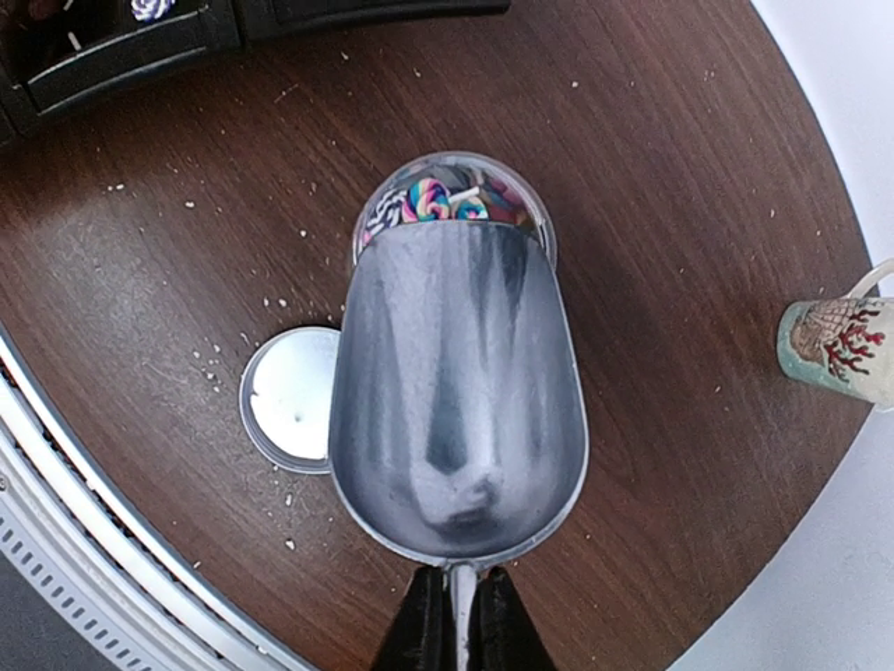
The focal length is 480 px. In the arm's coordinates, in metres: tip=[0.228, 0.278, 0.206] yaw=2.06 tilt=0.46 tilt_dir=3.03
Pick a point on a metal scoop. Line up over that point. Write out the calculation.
Metal scoop: pixel (454, 406)
Spot straight below the gripper: (374, 412)
Error right in the picture ≈ 0.005 m
Error up in the picture ≈ 0.036 m
Picture right, in the arm's axes = (cos(yaw), sin(yaw)) = (cos(2.06), sin(2.06)) = (-0.470, 0.883)
Picture up, in the arm's axes = (-sin(yaw), cos(yaw)) = (-0.883, -0.470)
Move = error right · picture right + error up · picture up = 0.005 · (-0.470, 0.883) + 0.036 · (-0.883, -0.470) = (-0.034, -0.013) m
Target = tip + move = (0.228, 0.278) + (-0.034, -0.013) = (0.194, 0.265) m
Length of the move = √((-0.034)² + (-0.013)²) = 0.036 m
Already lined up (within 0.02 m)? 0.036 ≥ 0.02, so no
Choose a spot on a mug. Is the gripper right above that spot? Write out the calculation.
Mug: pixel (838, 350)
Spot straight below the gripper: (374, 412)
Error right in the picture ≈ 0.355 m
Error up in the picture ≈ 0.024 m
Picture right, in the arm's axes = (cos(yaw), sin(yaw)) = (cos(2.06), sin(2.06)) = (-0.470, 0.883)
Picture up, in the arm's axes = (-sin(yaw), cos(yaw)) = (-0.883, -0.470)
Move = error right · picture right + error up · picture up = 0.355 · (-0.470, 0.883) + 0.024 · (-0.883, -0.470) = (-0.188, 0.302) m
Target = tip + move = (0.228, 0.278) + (-0.188, 0.302) = (0.040, 0.580) m
Length of the move = √((-0.188)² + 0.302²) = 0.356 m
Lined up (within 0.02 m)? 0.356 ≥ 0.02, so no
